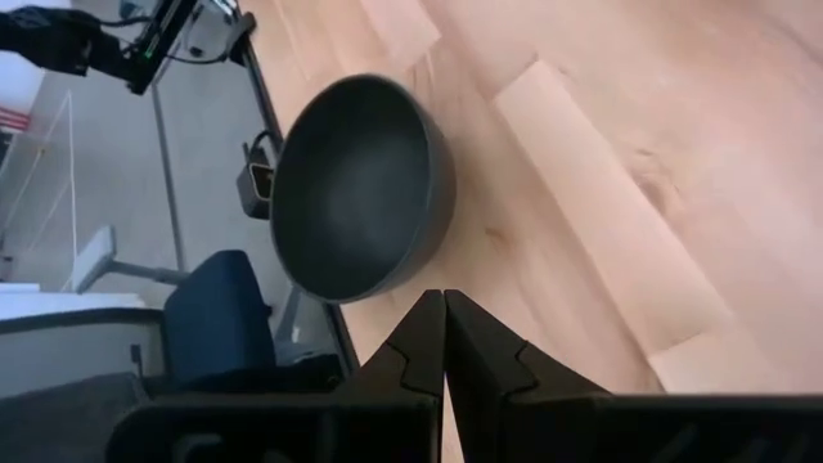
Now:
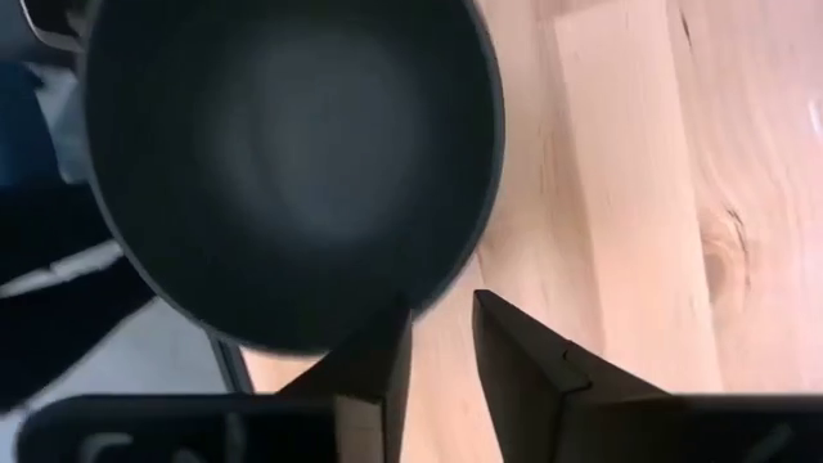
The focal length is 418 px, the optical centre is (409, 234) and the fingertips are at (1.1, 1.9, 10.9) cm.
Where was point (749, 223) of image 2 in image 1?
[660, 152]
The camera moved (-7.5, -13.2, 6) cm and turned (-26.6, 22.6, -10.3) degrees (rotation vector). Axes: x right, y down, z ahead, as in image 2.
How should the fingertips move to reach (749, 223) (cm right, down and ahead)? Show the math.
Match in image 1: (660, 152)
Lens distortion: small
Corrected for the turn = (660, 152) rotated by (26.6, -22.6, 10.3) degrees = (522, -17)
Disparity in y = -17 - 223 = -240 px
Pixels from centre = -17 - 234 = -251 px
Depth = (focal length * move down - pixels from centre * move ahead) / disparity = (418 * (-13.2) - (-251) * 6) / (-240) = (-5517.6 - (-1506)) / (-240) = -4011.6 / (-240) = 16.7 cm
Right of the camera: about 13.8 cm
Down from the camera: about -0.5 cm
From the fingertips = (right, down, depth) - fingertips = (13.8, -0.5, 16.7) - (1.1, 1.9, 10.9) = (12.7, -2.4, 5.8) cm
If I closed now, would that point be between the fingertips? no
